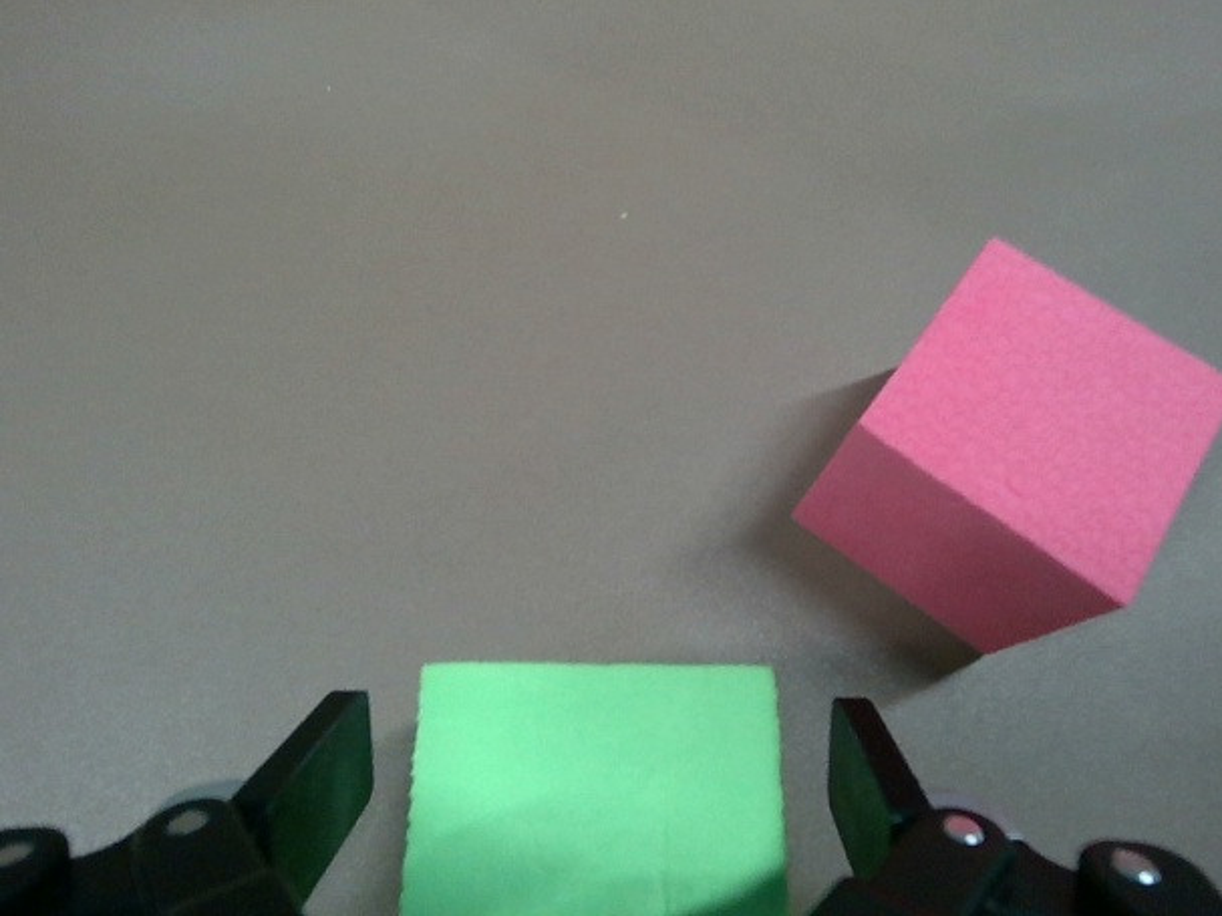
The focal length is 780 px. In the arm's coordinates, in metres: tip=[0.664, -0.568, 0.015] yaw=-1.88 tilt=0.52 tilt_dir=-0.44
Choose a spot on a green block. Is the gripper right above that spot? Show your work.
Green block: pixel (584, 790)
Where the gripper would land: (601, 736)
Gap right in the image ~ -0.003 m
Gap up in the image ~ -0.010 m
Image right, in the arm's axes = (cos(yaw), sin(yaw)) = (cos(-1.88), sin(-1.88)) = (-0.304, -0.953)
Image up, in the arm's axes = (-sin(yaw), cos(yaw)) = (0.953, -0.304)
Move = gap right * image right + gap up * image up = -0.003 * (-0.304, -0.953) + (-0.010) * (0.953, -0.304) = (-0.009, 0.006) m
Goal = tip + move = (0.664, -0.568) + (-0.009, 0.006) = (0.655, -0.562) m
Length of the move = sqrt((-0.009)**2 + 0.006**2) = 0.011 m
Lined up (within 0.02 m)? 0.011 < 0.02, so yes
